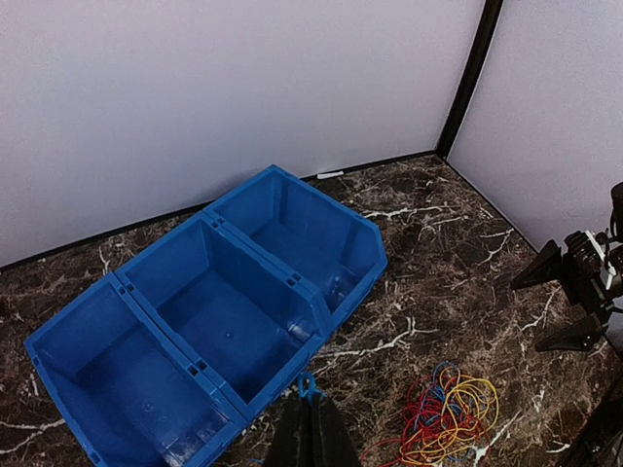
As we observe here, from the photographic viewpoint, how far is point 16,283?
1.487 ft

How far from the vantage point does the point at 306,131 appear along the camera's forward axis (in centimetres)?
64.7

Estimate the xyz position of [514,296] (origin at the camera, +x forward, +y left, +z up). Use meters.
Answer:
(0.540, -0.401, -0.116)

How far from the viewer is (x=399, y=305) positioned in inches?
20.23

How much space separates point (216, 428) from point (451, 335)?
0.374 metres

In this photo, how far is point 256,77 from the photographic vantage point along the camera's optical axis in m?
0.512

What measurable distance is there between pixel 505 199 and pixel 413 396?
58.9cm

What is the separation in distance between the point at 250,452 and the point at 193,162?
478mm

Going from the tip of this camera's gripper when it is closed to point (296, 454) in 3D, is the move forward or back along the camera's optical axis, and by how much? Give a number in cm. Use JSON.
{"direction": "back", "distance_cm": 2.8}

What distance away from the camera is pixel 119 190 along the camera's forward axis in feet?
1.750

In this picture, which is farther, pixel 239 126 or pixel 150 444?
pixel 239 126

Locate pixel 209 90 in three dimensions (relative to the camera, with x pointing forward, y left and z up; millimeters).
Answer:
(490, 151, 232)

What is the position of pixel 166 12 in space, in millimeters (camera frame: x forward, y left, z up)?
(367, 190, 311)

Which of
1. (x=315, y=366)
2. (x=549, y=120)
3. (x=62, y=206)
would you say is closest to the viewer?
(x=315, y=366)

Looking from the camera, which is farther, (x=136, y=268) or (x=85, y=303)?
(x=136, y=268)

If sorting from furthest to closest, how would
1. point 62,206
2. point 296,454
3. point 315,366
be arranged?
1. point 62,206
2. point 315,366
3. point 296,454

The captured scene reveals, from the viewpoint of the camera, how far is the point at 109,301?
0.374m

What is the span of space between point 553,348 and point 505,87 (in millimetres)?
632

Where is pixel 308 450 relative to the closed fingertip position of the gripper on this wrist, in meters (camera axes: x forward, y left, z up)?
(-0.021, 0.001, 0.000)

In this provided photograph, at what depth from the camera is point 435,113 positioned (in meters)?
0.781

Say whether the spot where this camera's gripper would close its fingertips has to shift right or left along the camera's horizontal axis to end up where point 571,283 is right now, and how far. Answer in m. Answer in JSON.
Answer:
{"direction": "right", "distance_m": 0.330}

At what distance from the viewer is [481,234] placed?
0.643m

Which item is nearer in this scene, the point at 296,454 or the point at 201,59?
the point at 296,454

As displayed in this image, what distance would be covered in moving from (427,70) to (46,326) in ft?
2.762

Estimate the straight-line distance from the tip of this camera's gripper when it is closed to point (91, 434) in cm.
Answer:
31.5

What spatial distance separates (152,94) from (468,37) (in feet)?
2.304

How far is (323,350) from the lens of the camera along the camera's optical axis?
0.454m
